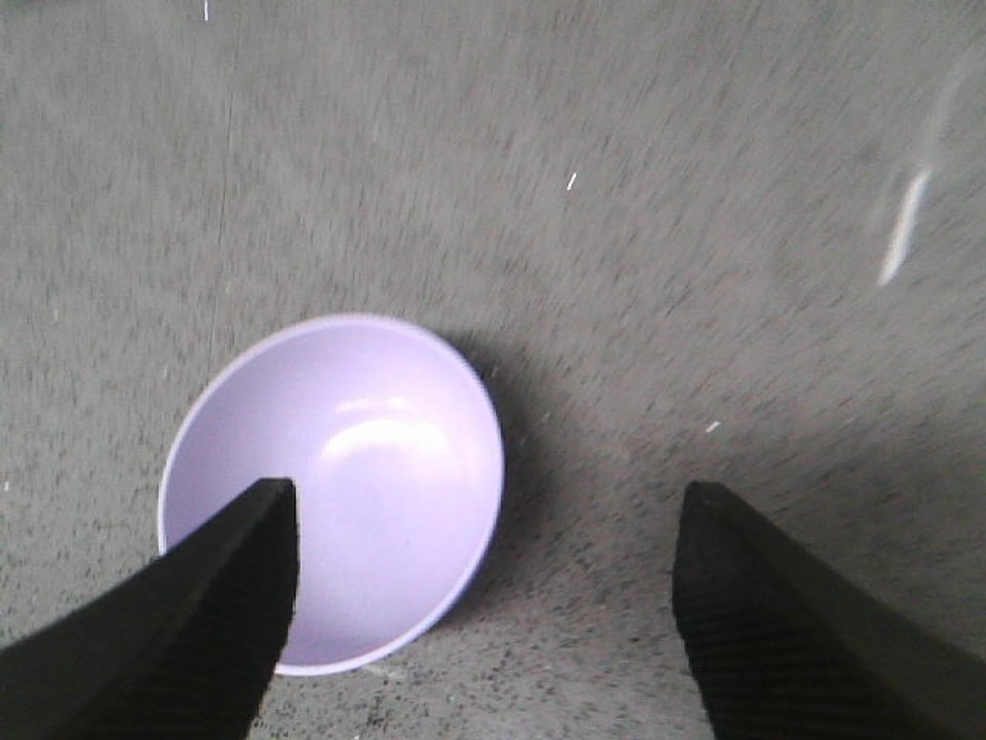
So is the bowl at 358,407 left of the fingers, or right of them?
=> left
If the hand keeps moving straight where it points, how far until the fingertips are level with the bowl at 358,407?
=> about 20 cm
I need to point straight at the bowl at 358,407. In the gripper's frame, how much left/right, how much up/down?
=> left: 6 cm and down: 7 cm
